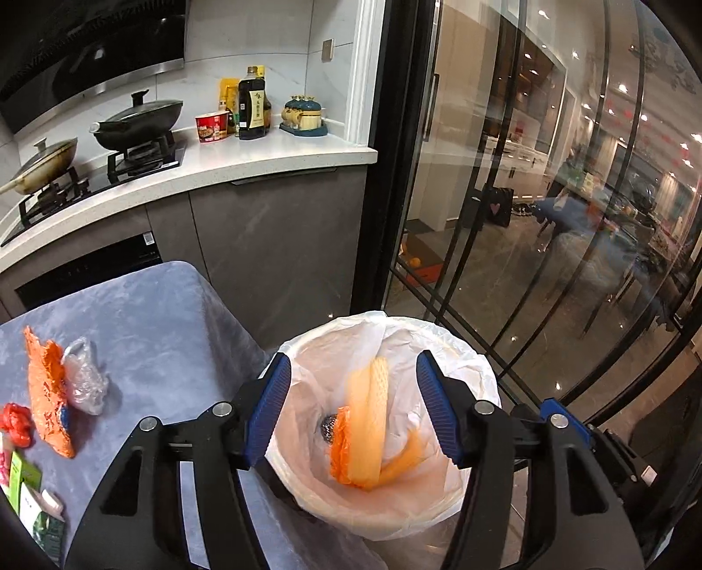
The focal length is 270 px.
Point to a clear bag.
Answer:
[86, 382]

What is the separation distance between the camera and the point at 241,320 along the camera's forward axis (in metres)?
0.881

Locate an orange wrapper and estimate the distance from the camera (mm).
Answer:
(340,456), 351 mm

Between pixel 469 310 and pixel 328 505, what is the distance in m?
0.592

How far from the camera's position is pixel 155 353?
0.247 metres

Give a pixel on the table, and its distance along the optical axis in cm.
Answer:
(167, 316), 29.1 cm

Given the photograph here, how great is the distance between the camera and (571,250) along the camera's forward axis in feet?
1.216

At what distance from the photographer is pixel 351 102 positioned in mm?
693

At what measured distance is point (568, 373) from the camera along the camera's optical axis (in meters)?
0.418

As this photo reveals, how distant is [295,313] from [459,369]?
0.787 metres

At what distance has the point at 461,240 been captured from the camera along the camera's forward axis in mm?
617

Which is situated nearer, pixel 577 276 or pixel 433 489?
pixel 433 489

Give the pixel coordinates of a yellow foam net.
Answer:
(369,430)

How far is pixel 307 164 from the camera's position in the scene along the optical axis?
0.648 meters

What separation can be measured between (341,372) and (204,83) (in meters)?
1.161

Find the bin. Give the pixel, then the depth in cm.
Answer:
(478, 368), 27.3 cm

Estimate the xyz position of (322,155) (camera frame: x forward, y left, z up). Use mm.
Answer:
(655, 78, 341)

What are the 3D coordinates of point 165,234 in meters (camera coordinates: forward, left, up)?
(0.564, 0.479, 0.129)

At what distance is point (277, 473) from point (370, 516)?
0.298 ft

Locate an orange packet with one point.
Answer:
(46, 395)

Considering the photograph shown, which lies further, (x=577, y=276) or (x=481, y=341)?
(x=481, y=341)

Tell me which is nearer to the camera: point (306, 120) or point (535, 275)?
point (535, 275)

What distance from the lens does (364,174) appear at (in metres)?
0.770
